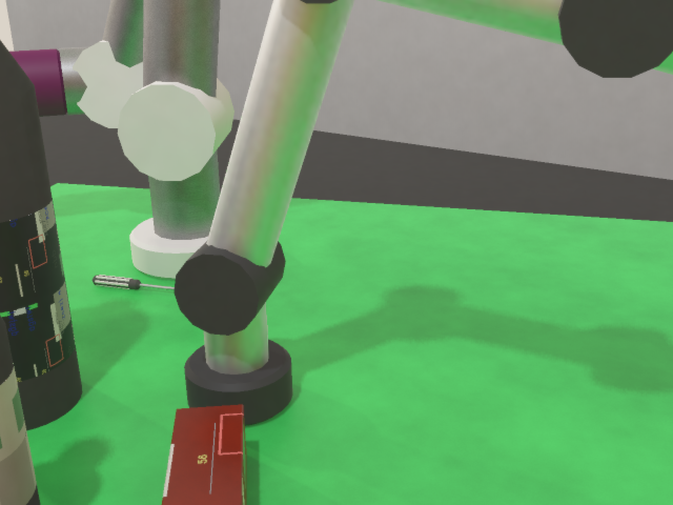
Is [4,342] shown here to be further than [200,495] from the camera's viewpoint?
No

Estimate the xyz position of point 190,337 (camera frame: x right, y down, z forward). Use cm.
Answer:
(-12.6, 7.3, 67.5)

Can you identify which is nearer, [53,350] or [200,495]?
[200,495]

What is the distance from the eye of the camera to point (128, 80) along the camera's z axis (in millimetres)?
832

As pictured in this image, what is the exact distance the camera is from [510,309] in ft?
2.35

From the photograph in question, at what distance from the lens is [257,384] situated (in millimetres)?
541

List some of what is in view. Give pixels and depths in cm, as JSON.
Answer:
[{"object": "screwdriver", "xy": [123, 283], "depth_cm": 76.4}]

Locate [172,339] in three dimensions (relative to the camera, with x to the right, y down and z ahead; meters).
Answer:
(-0.141, 0.075, 0.672)

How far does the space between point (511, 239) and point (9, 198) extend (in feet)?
1.84

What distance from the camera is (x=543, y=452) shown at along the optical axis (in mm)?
520

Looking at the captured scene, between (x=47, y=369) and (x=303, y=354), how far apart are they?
20.2cm

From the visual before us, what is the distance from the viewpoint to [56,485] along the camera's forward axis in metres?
0.49

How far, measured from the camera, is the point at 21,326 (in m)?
0.52

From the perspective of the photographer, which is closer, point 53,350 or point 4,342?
point 4,342

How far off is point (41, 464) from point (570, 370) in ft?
1.30

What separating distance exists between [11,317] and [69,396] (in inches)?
3.32

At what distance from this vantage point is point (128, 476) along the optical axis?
1.645 feet

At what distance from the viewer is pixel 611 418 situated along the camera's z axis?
0.56 m
